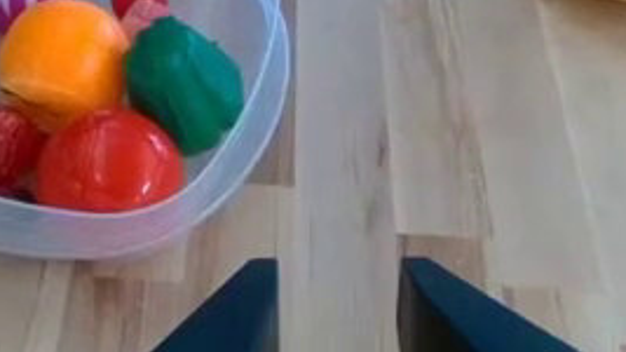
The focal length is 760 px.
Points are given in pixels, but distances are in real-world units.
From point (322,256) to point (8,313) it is 0.124 meters.
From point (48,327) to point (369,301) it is 0.124 meters.
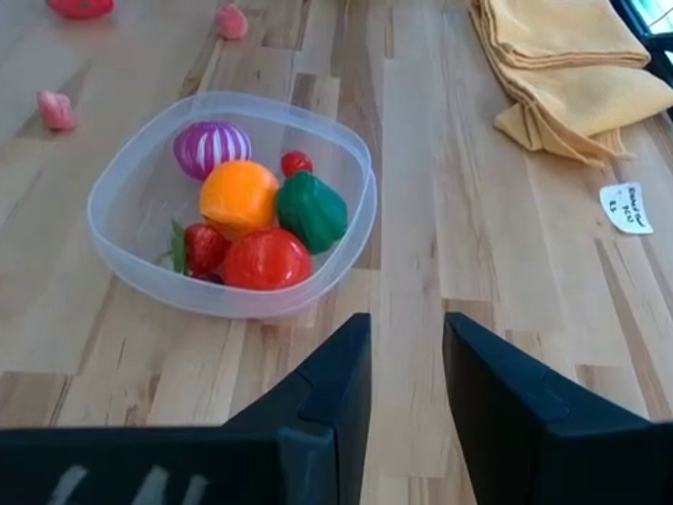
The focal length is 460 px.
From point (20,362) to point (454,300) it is 0.274 meters.
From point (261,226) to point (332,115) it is 0.174 meters.
